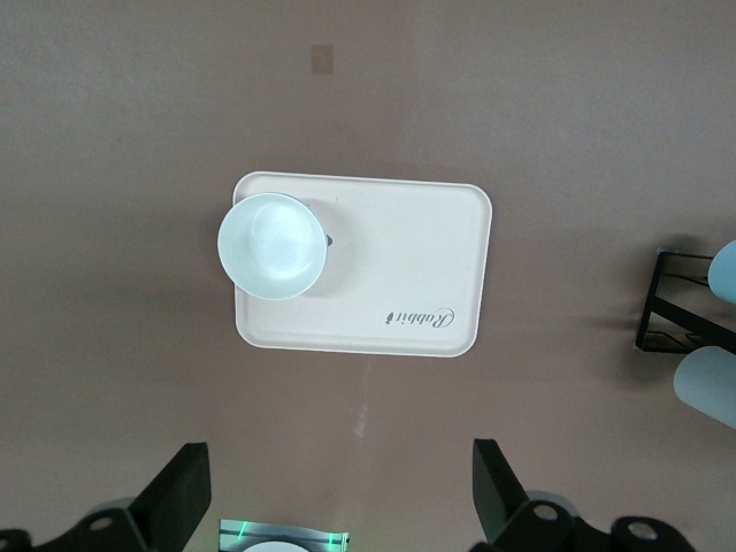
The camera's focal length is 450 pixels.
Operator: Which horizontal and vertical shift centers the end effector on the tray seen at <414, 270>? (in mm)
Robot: Right by 63mm, up by 41mm
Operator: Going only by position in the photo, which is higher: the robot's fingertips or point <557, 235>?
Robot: Point <557, 235>
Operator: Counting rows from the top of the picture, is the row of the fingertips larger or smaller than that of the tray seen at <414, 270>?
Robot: Larger
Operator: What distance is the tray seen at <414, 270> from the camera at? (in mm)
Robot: Around 553mm
